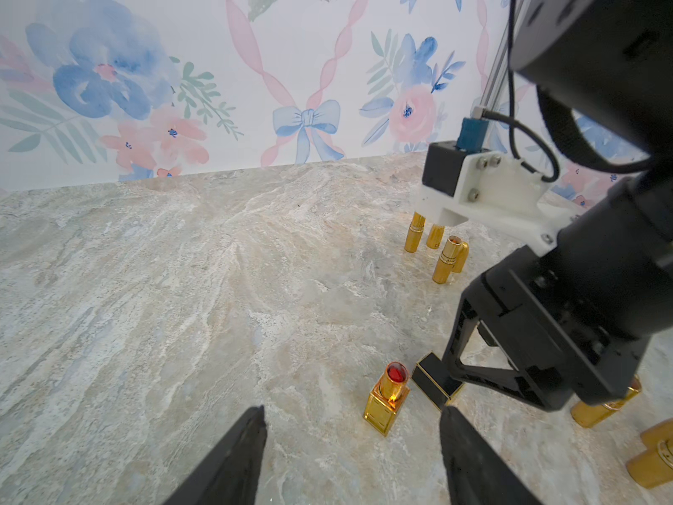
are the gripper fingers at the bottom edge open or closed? The gripper is open, with a clear gap between its fingers.
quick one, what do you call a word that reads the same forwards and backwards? It's called a palindrome.
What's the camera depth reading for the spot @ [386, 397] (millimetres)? 200 mm
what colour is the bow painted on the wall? The bow is light blue.
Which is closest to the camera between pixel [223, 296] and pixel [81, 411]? pixel [81, 411]
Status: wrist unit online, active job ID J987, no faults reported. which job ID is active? J987
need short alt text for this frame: Robot grippers over lipsticks on a marbled surface
